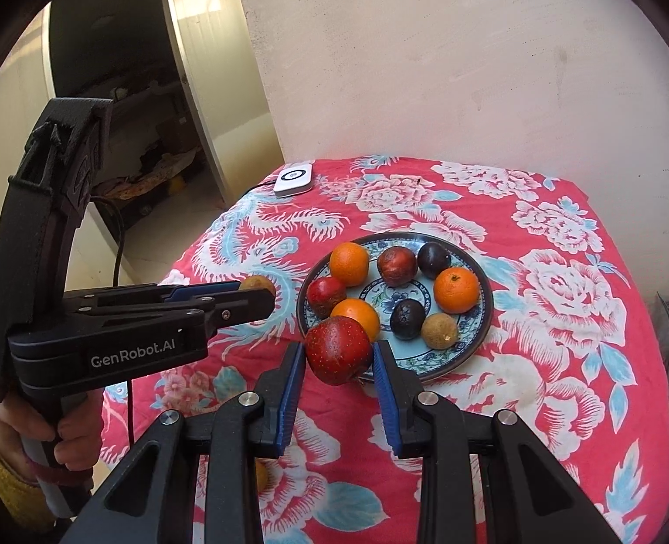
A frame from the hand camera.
How far into the scene is the surface at <128, 324>, counting from the camera? 68 millimeters
What's the camera's distance to the surface at <397, 358>? 167 millimeters
The surface at <328, 215> from the surface at <397, 358>, distance? 212 millimeters
Identify whichever of the surface at <362, 90> and the surface at <205, 195> lies farther from the camera. The surface at <205, 195>
How long would a straight line from the surface at <205, 195> to the surface at <395, 142> be? 2242 millimeters
What's the depth to the surface at <395, 142>? 413 millimeters
How far apart are the surface at <362, 90> and the surface at <128, 324> in real space, point to point? 449 millimeters
